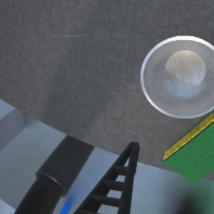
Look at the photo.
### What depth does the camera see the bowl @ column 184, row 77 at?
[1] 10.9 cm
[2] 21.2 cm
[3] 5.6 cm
[2]

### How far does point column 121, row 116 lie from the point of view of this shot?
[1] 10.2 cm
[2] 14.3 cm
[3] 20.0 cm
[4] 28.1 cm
[4]

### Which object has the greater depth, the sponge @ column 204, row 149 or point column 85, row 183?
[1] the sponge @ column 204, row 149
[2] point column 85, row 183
[2]

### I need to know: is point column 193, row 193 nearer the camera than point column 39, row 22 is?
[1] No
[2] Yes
[1]

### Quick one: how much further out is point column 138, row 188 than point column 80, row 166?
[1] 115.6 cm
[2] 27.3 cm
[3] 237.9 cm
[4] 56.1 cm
[1]

